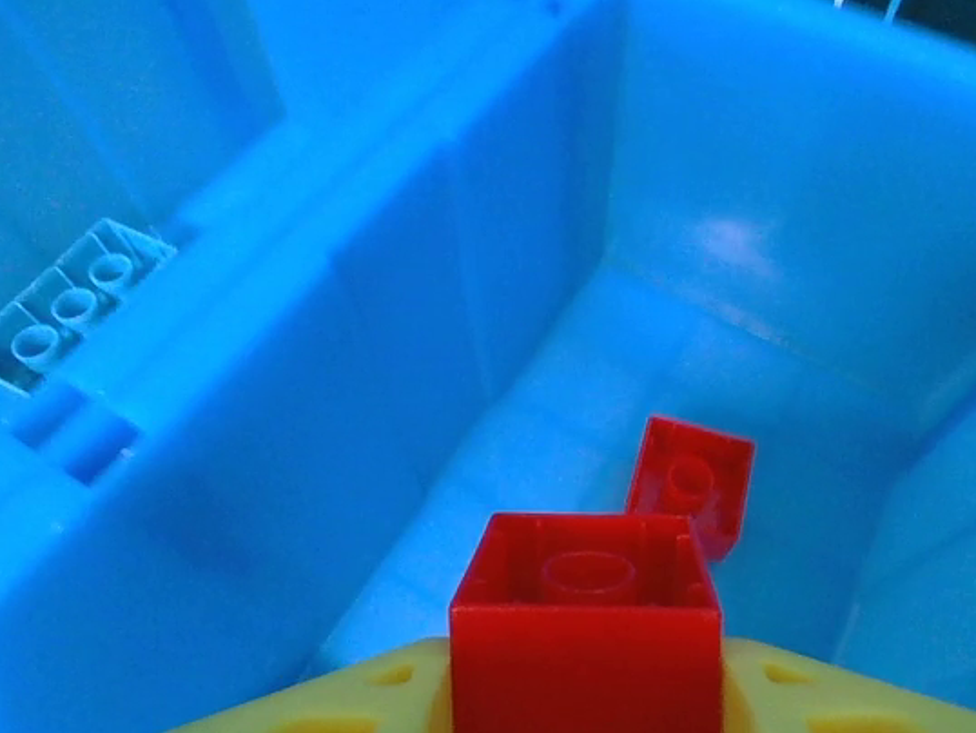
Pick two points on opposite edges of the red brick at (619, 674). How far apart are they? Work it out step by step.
Actual size ≈ 3.1 cm
Endpoints: (450, 674), (721, 674)
Apparent size = 721 - 450 = 271 px
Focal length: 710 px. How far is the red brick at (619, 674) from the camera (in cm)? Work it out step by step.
Depth = focal length * actual size / apparent size = 710 * 3.1 / 271 = 8.1 cm
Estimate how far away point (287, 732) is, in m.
0.070
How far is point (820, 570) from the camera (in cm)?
21.2
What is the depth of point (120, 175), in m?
0.245
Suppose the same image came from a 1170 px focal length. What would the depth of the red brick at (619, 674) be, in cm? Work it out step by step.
Depth = focal length * actual size / apparent size = 1170 * 3.1 / 271 = 13.4 cm
